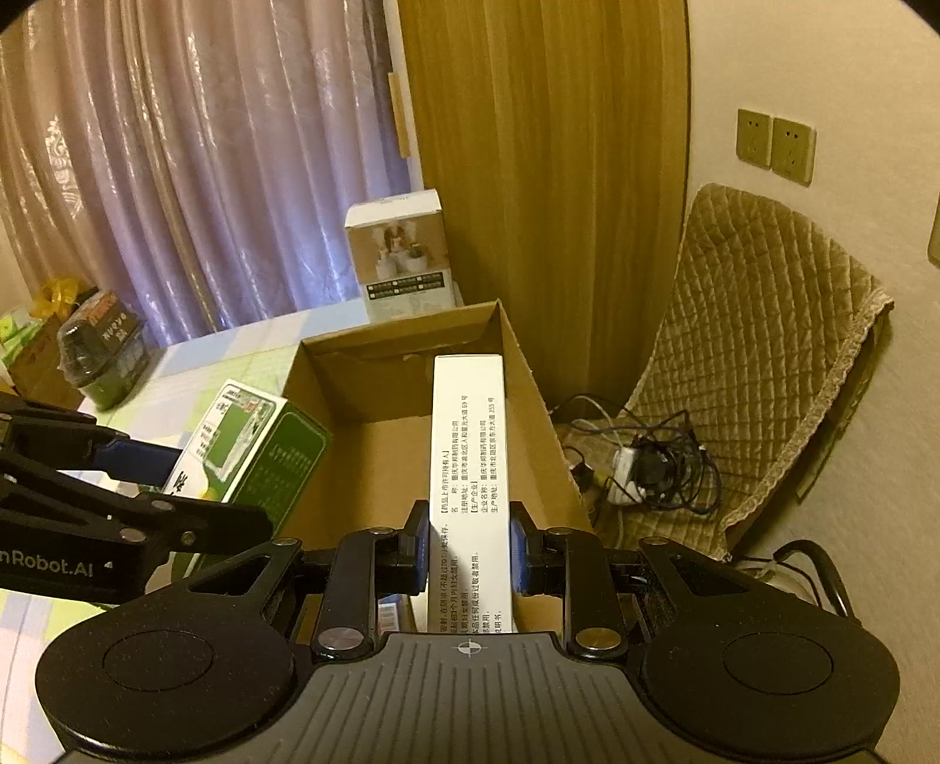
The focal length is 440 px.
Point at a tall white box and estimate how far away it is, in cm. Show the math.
Pixel: (469, 471)
Endpoints: (429, 494), (509, 494)
Size in pixels = 509 - 429 = 80 px
Physical size ≈ 2.4 cm
Depth = focal length × physical size / size in pixels = 440 × 2.4 / 80 = 13.2 cm
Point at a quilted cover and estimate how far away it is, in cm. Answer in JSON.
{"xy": [758, 329], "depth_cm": 53.9}
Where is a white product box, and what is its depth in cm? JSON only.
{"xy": [403, 253], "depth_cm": 57.1}
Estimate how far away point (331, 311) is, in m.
0.746
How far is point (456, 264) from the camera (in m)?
0.759
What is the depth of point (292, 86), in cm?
109.1
